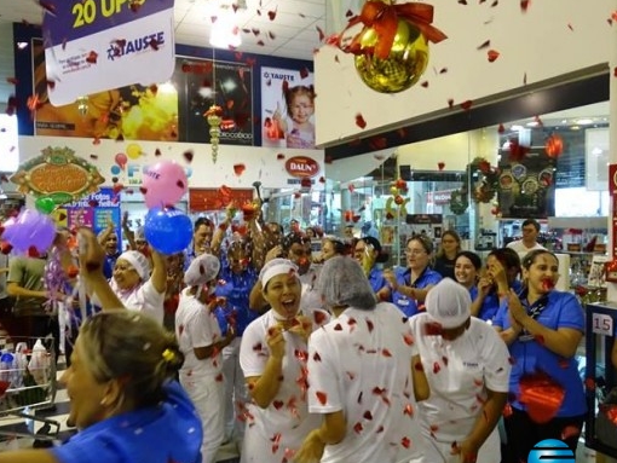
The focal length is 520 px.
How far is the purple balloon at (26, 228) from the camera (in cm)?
260.7
